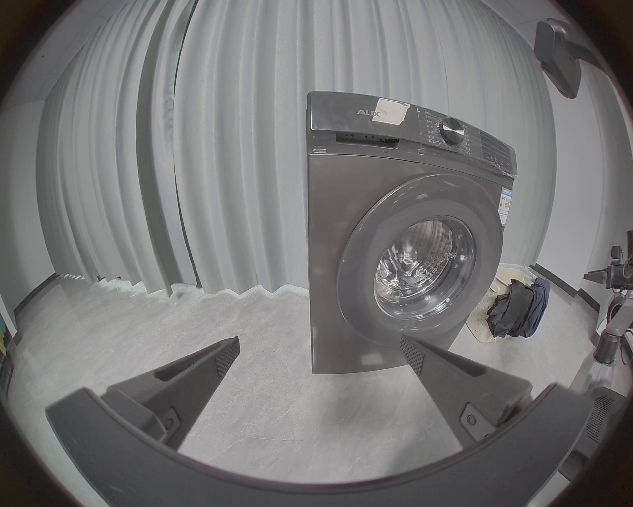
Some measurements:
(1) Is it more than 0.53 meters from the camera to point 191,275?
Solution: Yes
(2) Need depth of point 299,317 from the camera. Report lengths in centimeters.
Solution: 87.4 centimeters
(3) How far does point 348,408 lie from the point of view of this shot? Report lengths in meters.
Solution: 0.454 meters
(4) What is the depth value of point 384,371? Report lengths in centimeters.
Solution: 57.1 centimeters
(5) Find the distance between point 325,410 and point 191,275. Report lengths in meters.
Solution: 1.086 meters
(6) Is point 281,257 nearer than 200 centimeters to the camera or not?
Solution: Yes
